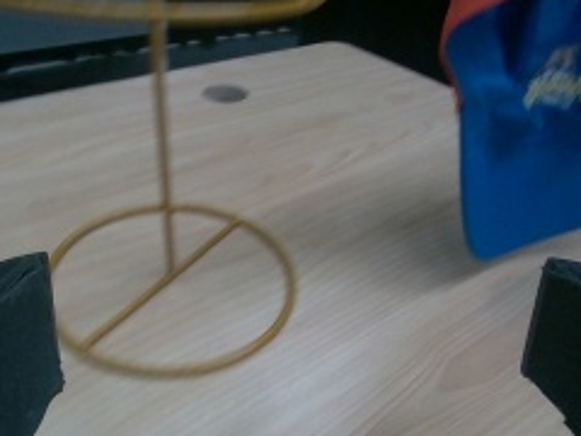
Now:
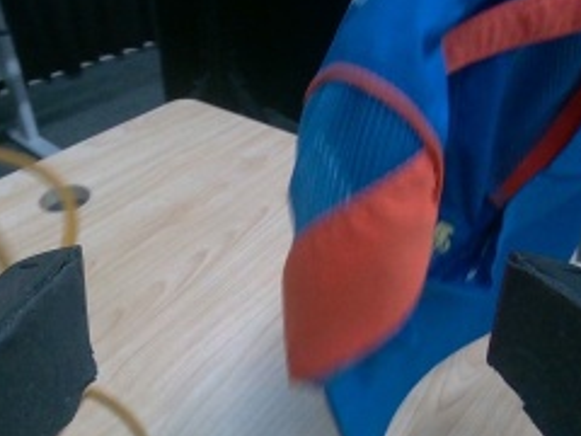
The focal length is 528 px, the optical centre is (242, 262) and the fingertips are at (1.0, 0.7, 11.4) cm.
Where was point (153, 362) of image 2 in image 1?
[299, 214]
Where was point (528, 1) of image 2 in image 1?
out of view
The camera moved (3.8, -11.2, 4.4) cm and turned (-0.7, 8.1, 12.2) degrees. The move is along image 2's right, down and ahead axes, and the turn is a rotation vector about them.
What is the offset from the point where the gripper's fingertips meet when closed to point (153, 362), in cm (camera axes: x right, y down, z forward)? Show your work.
Match in image 1: (299, 214)
Lens distortion: small
Corrected for the turn = (299, 214) rotated by (0.7, -8.1, -12.2) degrees = (213, 205)
Shift in y = 205 - 362 = -157 px
Pixels from centre = 205 - 262 = -57 px
Depth = (focal length * move down - pixels from centre * move ahead) / shift = (528 * (-11.2) - (-57) * 4.4) / (-157) = (-5913.6 - (-250.8)) / (-157) = -5662.8 / (-157) = 36.1 cm
Right of the camera = (x - centre x) * depth / focal length = (153 - 242) * 36.1 / 528 = -6.1 cm
Down from the camera = (y - centre y) * depth / focal length = (362 - 262) * 36.1 / 528 = 6.8 cm
From the fingertips = (right, down, depth) - fingertips = (-6.1, 6.8, 36.1) - (1.0, 0.7, 11.4) = (-7.1, 6.1, 24.7) cm
Between the fingers? no
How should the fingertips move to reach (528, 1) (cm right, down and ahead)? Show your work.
Match in image 1: out of view, so can't triangulate
Estimated depth ~ 15.7 cm
Right of the camera ~ 8.6 cm
Down from the camera ~ -7.9 cm
From the fingertips = (right, down, depth) - fingertips = (8.6, -7.9, 15.7) - (1.0, 0.7, 11.4) = (7.6, -8.6, 4.3) cm
Between the fingers? no
